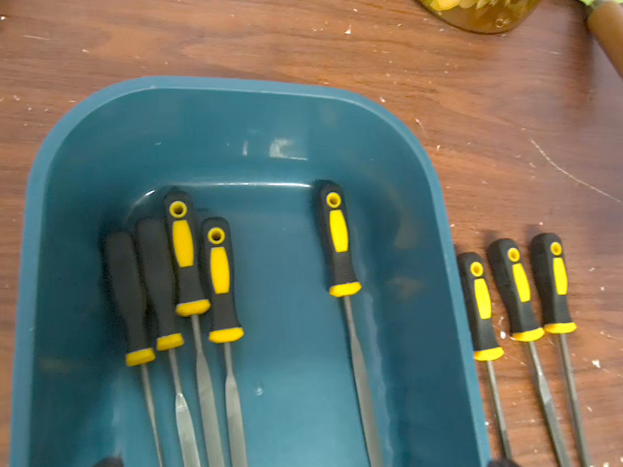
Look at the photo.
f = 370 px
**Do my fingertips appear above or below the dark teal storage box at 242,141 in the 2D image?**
below

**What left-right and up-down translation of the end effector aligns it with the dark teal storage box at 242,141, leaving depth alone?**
2.9 cm left, 5.2 cm up

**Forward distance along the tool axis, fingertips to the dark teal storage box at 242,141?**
about 13.0 cm

